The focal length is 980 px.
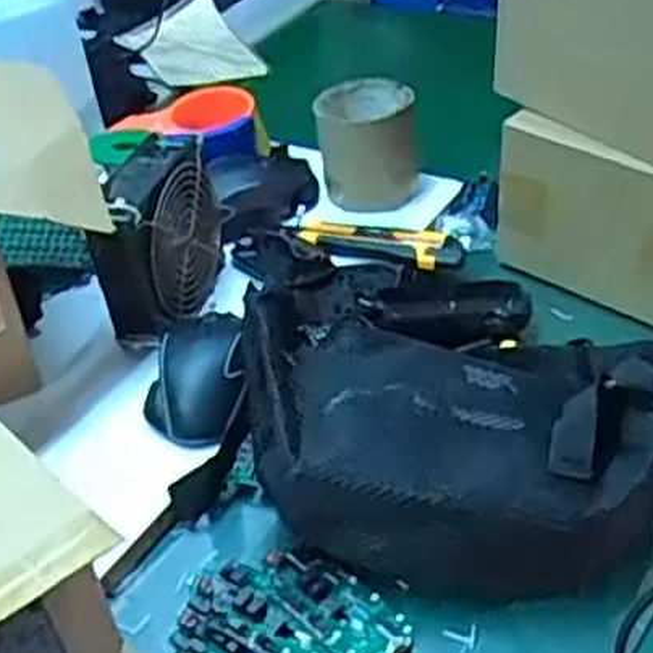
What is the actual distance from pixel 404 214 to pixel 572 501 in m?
0.38

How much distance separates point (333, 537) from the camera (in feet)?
1.79

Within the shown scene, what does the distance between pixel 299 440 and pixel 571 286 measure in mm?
294

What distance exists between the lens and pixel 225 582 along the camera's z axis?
1.803ft

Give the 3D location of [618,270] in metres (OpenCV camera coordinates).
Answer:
(0.210, -0.040, 0.697)

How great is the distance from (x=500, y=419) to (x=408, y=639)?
0.14 metres

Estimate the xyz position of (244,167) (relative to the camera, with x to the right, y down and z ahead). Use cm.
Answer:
(-7.0, -13.7, 84.1)

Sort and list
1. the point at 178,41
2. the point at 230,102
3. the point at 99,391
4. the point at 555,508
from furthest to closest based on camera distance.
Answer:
the point at 178,41 → the point at 230,102 → the point at 99,391 → the point at 555,508

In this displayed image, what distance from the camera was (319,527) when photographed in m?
0.55

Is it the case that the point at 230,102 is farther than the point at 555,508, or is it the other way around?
the point at 230,102

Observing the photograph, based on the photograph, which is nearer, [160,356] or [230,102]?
[160,356]

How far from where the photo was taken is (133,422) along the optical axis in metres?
0.66

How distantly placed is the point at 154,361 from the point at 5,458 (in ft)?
0.69

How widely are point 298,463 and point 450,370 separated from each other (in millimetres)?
127

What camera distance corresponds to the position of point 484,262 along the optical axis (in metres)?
0.77

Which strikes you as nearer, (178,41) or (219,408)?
(219,408)

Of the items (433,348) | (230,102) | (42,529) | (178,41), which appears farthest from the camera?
(178,41)

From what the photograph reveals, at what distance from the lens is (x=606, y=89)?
2.868 ft

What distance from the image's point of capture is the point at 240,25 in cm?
157.4

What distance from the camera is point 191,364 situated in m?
0.66

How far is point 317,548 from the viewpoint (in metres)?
0.55

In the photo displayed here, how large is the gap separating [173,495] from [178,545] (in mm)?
29

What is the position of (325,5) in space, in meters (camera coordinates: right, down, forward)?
(-0.001, -0.476, 1.431)
